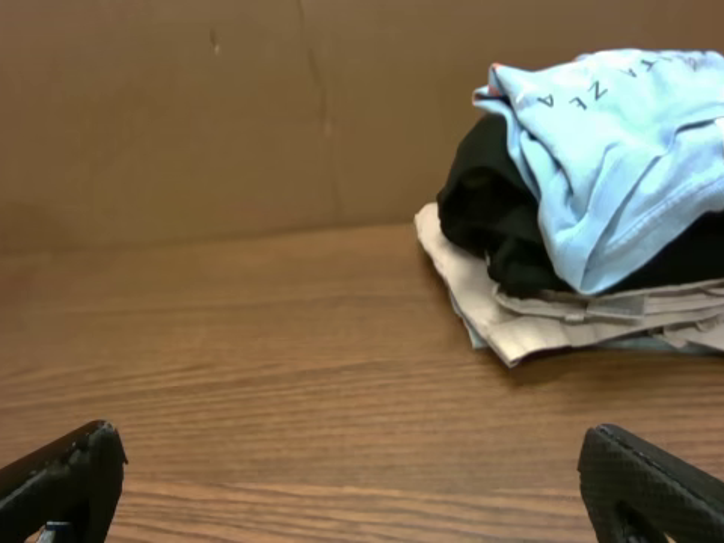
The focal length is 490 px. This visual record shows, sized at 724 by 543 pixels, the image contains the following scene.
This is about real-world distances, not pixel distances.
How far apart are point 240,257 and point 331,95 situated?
225 millimetres

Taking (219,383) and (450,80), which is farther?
(450,80)

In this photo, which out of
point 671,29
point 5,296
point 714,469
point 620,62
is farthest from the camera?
point 5,296

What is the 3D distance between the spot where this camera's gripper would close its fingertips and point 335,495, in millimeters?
246

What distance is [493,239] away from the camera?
374mm

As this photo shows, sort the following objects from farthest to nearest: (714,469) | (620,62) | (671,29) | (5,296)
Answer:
1. (5,296)
2. (671,29)
3. (620,62)
4. (714,469)

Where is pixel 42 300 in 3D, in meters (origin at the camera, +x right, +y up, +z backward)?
(-0.390, -0.036, -0.586)

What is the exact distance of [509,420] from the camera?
1.139 ft

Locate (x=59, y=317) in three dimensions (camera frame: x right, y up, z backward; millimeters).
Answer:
(-346, -53, -549)

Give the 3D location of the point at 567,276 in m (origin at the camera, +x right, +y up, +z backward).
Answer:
(0.130, -0.003, -0.312)

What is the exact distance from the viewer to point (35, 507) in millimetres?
69

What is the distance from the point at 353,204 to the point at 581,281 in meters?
0.364

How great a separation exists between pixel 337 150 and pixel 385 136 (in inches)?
2.35

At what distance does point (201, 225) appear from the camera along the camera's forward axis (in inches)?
25.98

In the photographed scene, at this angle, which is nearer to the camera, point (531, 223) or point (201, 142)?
point (531, 223)

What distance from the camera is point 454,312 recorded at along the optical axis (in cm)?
46.1

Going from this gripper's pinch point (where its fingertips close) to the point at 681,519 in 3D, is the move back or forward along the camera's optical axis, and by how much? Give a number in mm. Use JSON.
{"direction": "back", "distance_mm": 26}

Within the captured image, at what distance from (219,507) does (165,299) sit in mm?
294

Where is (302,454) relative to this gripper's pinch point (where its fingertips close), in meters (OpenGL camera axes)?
(-0.040, -0.095, -0.249)

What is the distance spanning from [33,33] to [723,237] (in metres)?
0.673

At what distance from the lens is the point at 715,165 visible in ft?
0.924

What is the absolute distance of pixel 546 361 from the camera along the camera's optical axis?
391 mm

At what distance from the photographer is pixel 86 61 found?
1.766ft

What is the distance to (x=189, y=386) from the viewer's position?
42.0 centimetres

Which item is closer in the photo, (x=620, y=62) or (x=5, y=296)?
(x=620, y=62)

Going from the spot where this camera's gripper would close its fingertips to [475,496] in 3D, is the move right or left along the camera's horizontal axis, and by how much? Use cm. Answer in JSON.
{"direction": "right", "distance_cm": 7.2}

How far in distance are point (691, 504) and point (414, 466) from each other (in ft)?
0.906
